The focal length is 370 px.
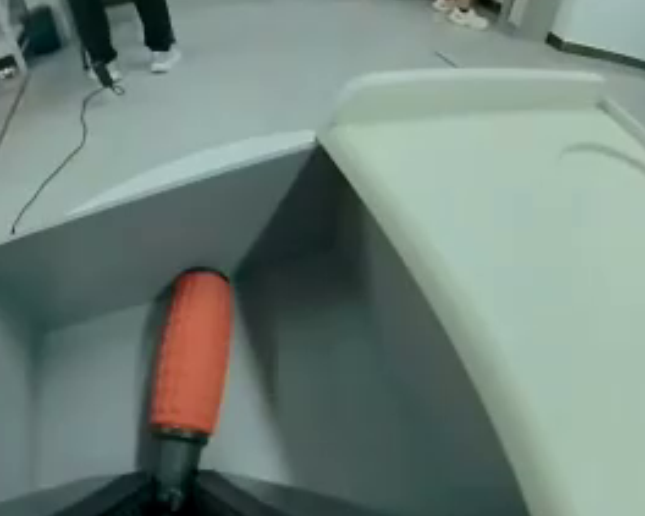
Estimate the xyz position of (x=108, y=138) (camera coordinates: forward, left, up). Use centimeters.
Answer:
(136.6, 85.7, 53.8)

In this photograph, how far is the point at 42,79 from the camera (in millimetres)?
1711

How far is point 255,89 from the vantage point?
5.509 ft

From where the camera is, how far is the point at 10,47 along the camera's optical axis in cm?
167.6

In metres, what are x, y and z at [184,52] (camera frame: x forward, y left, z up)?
(1.906, 0.696, 1.191)

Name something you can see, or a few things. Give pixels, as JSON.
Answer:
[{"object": "screwdriver", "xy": [189, 355]}]

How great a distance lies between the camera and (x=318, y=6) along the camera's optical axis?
8.333 ft

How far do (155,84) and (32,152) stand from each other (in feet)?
2.32

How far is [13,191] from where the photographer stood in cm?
111.9

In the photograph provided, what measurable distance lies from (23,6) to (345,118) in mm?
3152

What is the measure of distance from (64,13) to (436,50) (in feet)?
8.03

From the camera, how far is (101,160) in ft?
4.18

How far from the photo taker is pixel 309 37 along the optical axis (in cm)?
212.6

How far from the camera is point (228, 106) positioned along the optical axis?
157.2 cm
